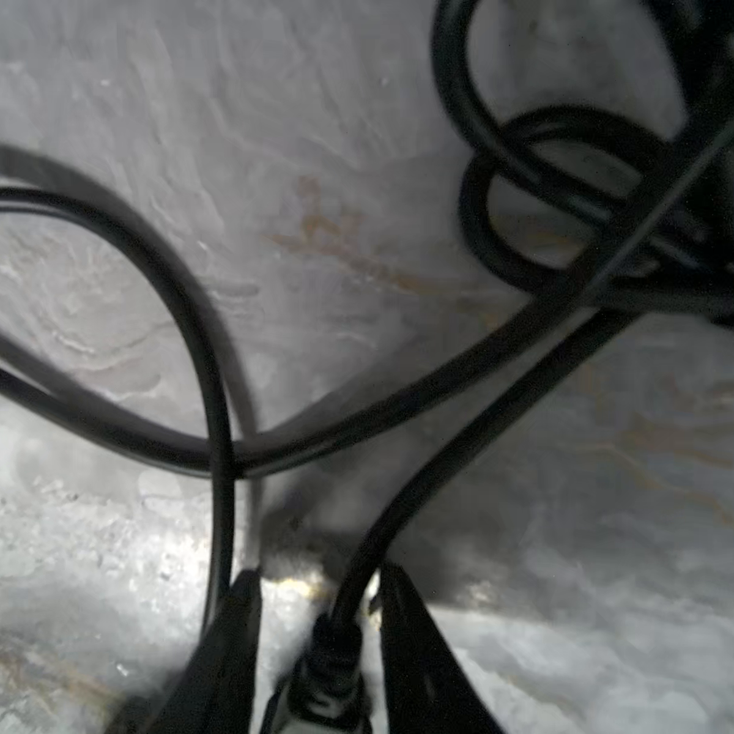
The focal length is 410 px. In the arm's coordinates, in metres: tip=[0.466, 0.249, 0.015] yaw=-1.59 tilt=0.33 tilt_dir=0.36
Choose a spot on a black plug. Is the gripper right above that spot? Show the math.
Black plug: at (329, 661)
Going straight down, the gripper lands at: (325, 593)
Error right in the picture: about 0.003 m
Error up in the picture: about -0.007 m
Picture right, in the arm's axes = (cos(yaw), sin(yaw)) = (cos(-1.59), sin(-1.59)) = (-0.019, -1.000)
Picture up, in the arm's axes = (-sin(yaw), cos(yaw)) = (1.000, -0.019)
Move = error right * picture right + error up * picture up = 0.003 * (-0.019, -1.000) + (-0.007) * (1.000, -0.019) = (-0.007, -0.003) m
Target = tip + move = (0.466, 0.249) + (-0.007, -0.003) = (0.459, 0.246) m
Length of the move = sqrt((-0.007)^2 + (-0.003)^2) = 0.008 m
Lined up (within 0.02 m)? 0.008 < 0.02, so yes
